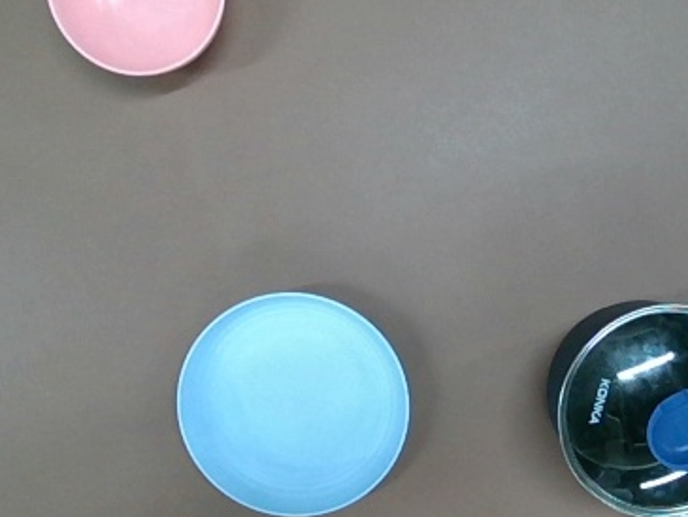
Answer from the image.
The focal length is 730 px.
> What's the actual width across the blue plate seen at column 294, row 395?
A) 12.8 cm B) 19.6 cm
B
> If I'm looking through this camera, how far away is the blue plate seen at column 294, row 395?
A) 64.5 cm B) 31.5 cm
A
